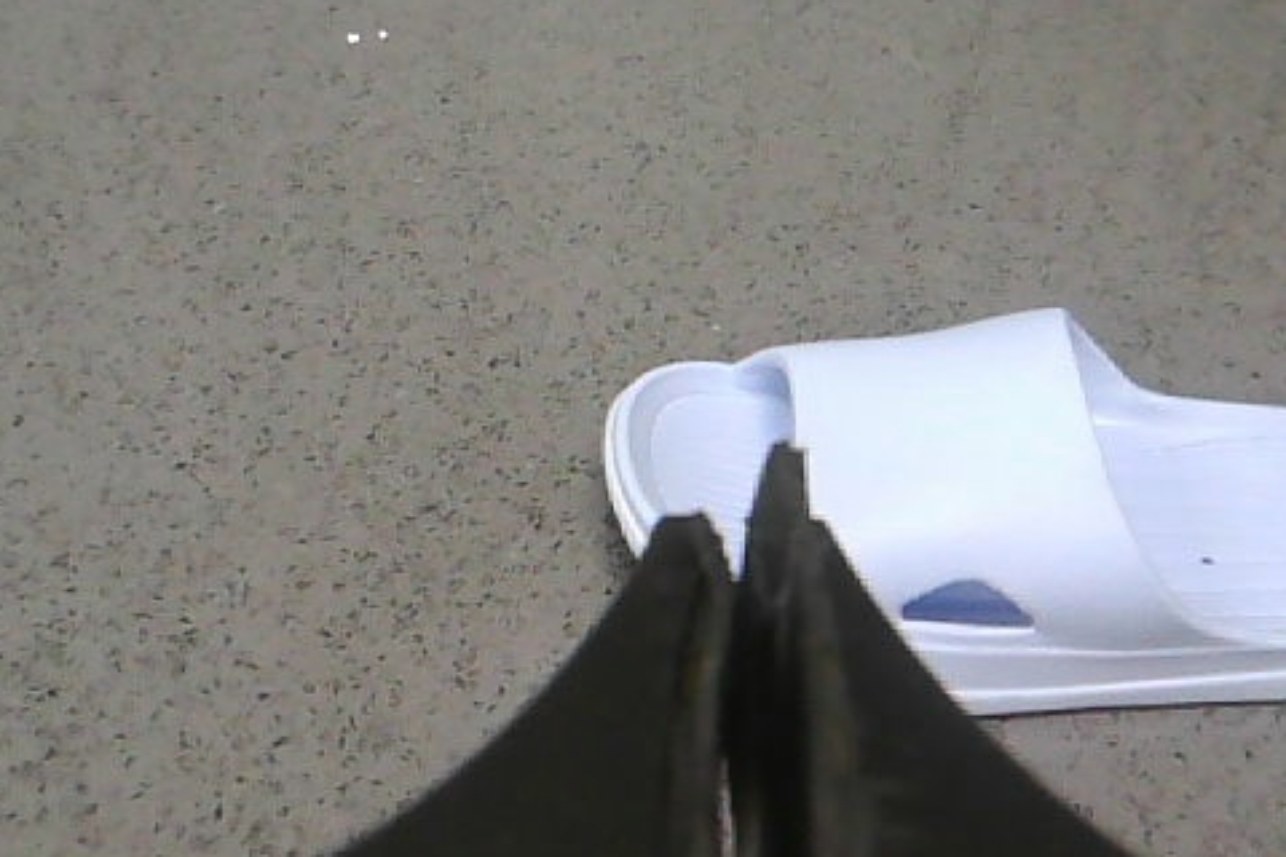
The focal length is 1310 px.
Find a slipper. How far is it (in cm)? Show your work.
Pixel: (1083, 539)
Edges: (1049, 312), (1069, 705)
Size in pixels = √((1069 − 1049)² + (705 − 312)²) = 394 px
Real size ≈ 9.8 cm
Depth = focal length × real size / size in pixels = 1310 × 9.8 / 394 = 32.6 cm
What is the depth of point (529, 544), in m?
0.347
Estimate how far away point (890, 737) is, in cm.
8.2
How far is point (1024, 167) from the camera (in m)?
0.510
